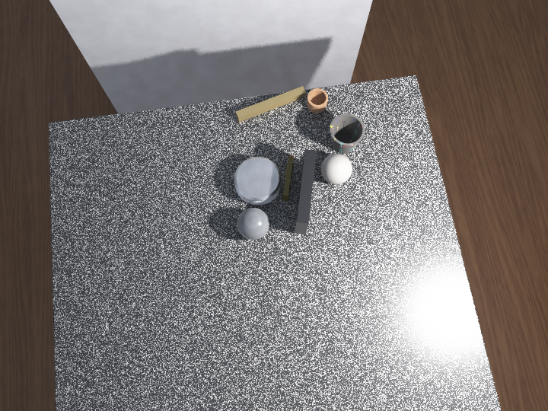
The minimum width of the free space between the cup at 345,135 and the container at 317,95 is 0.048 m.
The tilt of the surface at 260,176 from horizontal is 0 degrees.
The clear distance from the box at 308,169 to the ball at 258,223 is 0.046 m.
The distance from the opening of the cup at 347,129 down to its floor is 0.059 m.
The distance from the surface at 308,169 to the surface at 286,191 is 0.064 m.
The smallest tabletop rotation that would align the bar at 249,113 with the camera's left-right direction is 23 degrees.
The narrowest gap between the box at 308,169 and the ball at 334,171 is 0.013 m.
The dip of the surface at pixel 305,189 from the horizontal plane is 0 degrees.
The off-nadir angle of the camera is 17 degrees.
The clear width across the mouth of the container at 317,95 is 0.031 m.
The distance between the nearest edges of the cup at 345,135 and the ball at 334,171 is 0.011 m.
